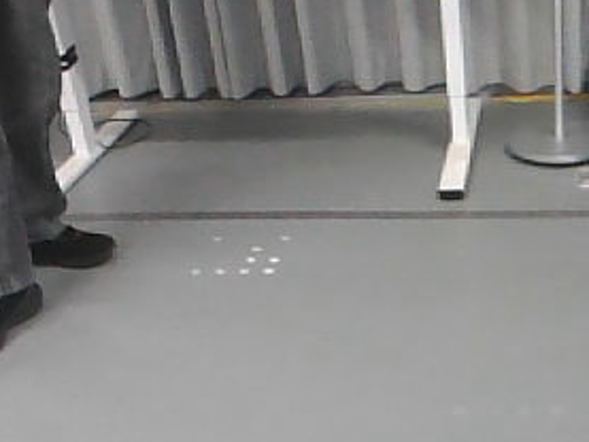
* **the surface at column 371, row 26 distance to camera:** 3.07 m
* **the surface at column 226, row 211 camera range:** 2.53 m
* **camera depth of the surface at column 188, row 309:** 2.11 m
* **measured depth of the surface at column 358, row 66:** 3.11 m
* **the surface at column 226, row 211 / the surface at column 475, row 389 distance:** 0.98 m
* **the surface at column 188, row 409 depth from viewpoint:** 1.79 m
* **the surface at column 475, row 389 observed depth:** 1.73 m
